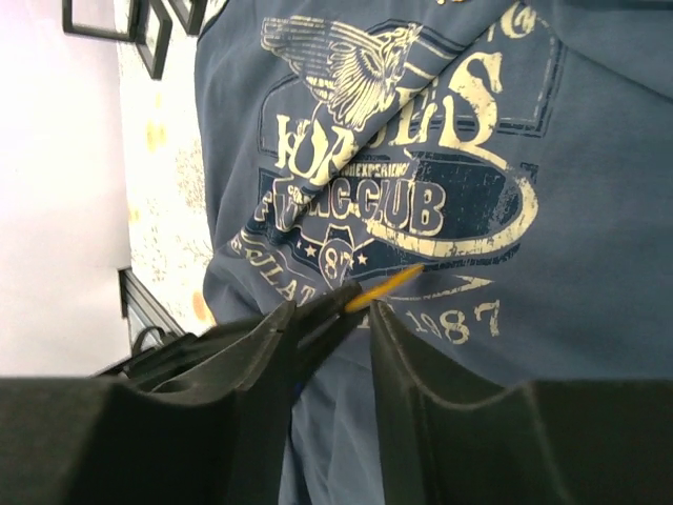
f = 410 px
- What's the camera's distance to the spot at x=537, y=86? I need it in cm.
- Close to 15.9 cm.
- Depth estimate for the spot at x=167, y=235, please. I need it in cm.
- Close to 51.1 cm.
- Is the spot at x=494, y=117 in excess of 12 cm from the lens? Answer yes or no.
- yes
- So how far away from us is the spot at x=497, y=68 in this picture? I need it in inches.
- Around 6.6 in.
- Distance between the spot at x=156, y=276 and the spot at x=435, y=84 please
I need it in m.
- Somewhere around 0.496 m.
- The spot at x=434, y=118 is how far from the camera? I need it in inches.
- About 7.4 in from the camera.
